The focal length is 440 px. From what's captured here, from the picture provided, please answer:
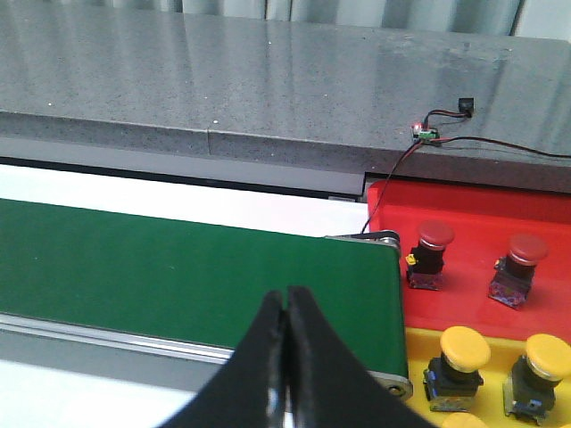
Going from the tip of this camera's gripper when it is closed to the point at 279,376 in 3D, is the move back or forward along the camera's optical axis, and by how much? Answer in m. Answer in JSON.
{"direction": "back", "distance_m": 0.041}

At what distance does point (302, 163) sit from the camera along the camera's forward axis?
0.60 metres

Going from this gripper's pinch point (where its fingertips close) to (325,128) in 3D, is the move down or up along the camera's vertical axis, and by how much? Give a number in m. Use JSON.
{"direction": "up", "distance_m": 0.136}

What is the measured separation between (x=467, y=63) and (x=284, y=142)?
47.9cm

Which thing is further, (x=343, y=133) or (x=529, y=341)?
(x=343, y=133)

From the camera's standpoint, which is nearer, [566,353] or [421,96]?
[566,353]

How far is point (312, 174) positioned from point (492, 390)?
34.0 centimetres

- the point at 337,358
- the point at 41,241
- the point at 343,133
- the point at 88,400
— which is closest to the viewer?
the point at 337,358

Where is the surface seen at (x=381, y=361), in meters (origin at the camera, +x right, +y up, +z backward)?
(0.077, -0.123, -0.343)

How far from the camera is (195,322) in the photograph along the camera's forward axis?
368mm

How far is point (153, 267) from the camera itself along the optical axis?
418mm

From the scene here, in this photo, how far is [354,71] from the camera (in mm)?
799

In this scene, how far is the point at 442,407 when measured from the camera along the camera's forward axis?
376 millimetres

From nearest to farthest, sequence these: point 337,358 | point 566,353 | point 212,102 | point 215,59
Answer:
point 337,358 < point 566,353 < point 212,102 < point 215,59

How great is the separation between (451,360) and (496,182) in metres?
0.31

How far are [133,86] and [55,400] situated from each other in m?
0.49

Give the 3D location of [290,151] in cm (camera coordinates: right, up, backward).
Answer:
(1.1, 7.1, -59.6)

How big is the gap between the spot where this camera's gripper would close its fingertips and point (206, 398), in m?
0.05

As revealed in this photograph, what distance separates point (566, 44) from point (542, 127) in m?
0.50

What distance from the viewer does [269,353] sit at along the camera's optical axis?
81mm

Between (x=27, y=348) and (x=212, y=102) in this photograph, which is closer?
(x=27, y=348)

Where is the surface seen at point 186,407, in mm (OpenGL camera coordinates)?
(-14, -30, -66)

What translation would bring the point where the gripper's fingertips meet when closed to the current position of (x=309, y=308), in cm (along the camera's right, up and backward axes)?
(0.3, 0.8, 1.7)

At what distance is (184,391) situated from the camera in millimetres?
395

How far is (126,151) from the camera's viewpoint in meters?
0.65

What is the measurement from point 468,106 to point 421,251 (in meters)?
0.29

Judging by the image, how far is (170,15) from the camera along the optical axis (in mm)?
1064
